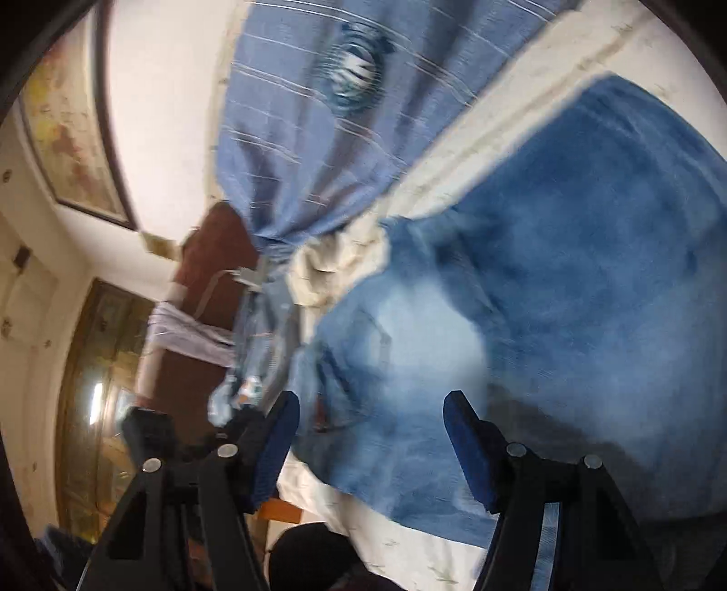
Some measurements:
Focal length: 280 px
the surface at column 339, row 366 observed depth	0.268 meters
Distance (the surface at column 584, row 363, the surface at column 239, row 105)	0.655 meters
sensor-to-surface at column 435, row 254 distance	0.133 meters
estimated depth of the surface at column 176, row 201	1.066 meters
camera depth of the surface at column 293, row 117	0.398 meters
